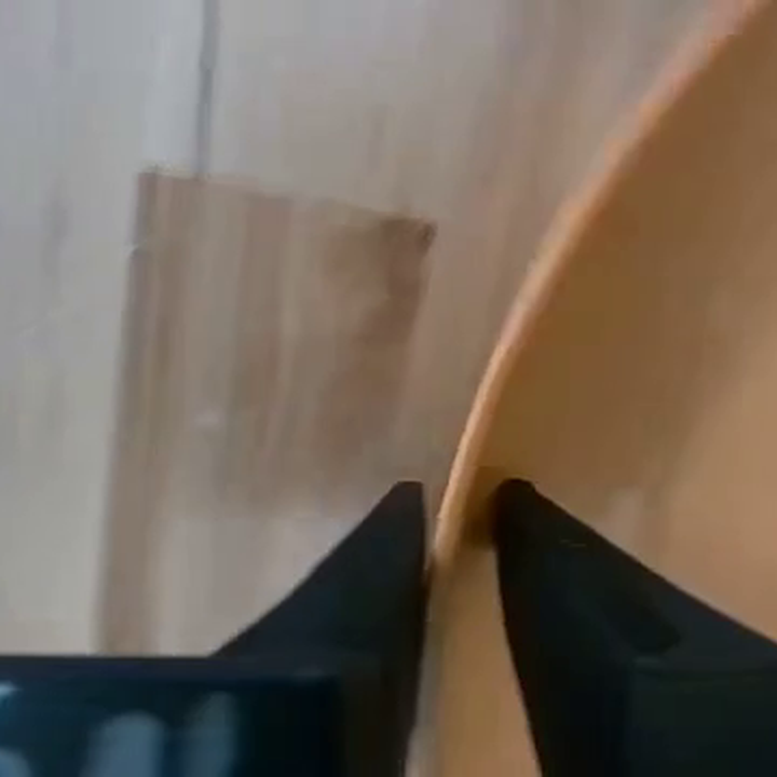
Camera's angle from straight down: 16°
